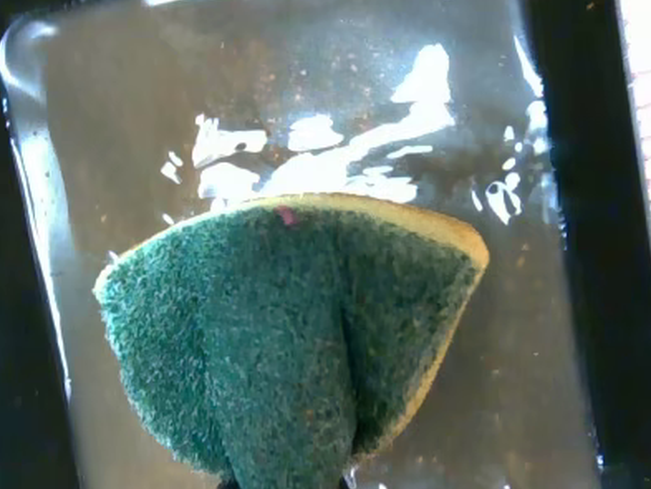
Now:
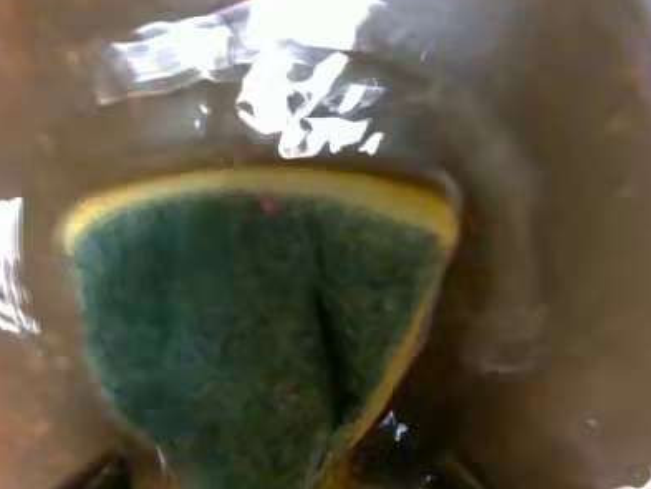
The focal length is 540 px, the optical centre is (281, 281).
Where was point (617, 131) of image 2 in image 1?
[519, 250]
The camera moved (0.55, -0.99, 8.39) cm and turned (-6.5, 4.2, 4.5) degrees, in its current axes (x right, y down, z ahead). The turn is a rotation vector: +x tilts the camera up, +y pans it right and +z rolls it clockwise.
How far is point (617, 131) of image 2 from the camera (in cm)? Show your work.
Same point in image 1: (519, 250)
Lens distortion: small
Corrected for the turn = (519, 250) rotated by (6.5, -4.2, -4.5) degrees = (471, 173)
Parallax in x = 471 - 617 = -146 px
Pixels from centre = 471 - 281 = 190 px
Depth = (focal length * move right - pixels from centre * move ahead) / parallax = (540 * 0.55 - 190 * 8.39) / (-146) = (297 - 1594.1) / (-146) = -1297.1 / (-146) = 8.9 cm
